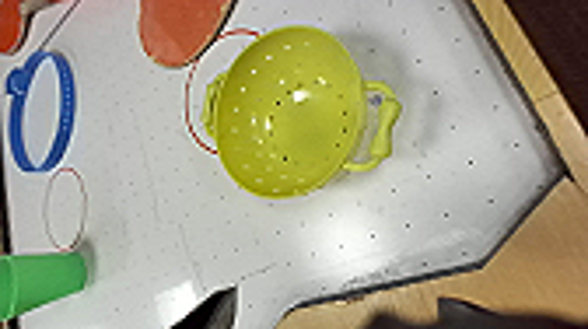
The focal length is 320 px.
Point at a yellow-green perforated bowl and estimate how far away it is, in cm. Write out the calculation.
Position in the image: (285, 113)
Endpoints: (218, 151), (359, 81)
Size in the image = √((359 − 218)² + (151 − 81)²) = 157 px
Actual size ≈ 11.9 cm
Distance from the camera = focal length × actual size / size in the image = 320 × 11.9 / 157 = 24.3 cm
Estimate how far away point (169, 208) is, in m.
0.34
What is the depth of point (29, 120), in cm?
55.2
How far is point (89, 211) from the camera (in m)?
0.43
